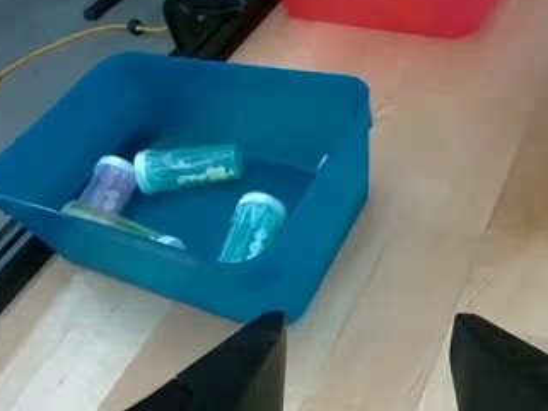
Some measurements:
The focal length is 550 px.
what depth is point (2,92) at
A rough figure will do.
It's roughly 252 cm from the lens.
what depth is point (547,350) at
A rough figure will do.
It's roughly 23 cm from the lens.
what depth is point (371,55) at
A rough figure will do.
It's roughly 42 cm from the lens.
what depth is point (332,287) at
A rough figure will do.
It's roughly 28 cm from the lens.
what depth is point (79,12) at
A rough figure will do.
It's roughly 294 cm from the lens.
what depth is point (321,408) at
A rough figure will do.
It's roughly 24 cm from the lens.
